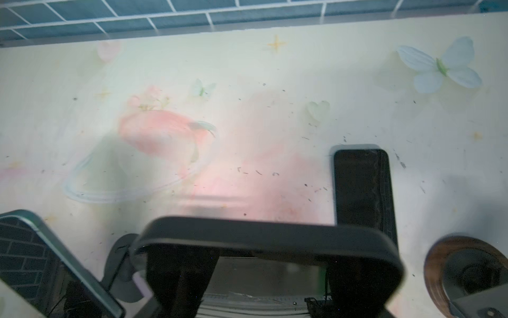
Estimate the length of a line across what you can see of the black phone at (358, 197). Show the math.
Actual size: about 7.2 cm
Endpoints: (334, 200), (392, 195)
Size in the image = sqrt((392 - 334)^2 + (200 - 195)^2) = 58 px
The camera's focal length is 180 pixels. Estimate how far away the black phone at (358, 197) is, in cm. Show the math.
Depth = focal length * actual size / size in the image = 180 * 7.2 / 58 = 22.3 cm
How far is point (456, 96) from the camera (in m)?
0.26
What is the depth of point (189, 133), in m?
0.30
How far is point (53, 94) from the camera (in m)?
0.35
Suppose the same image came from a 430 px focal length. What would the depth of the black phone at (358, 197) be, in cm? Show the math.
Depth = focal length * actual size / size in the image = 430 * 7.2 / 58 = 53.4 cm
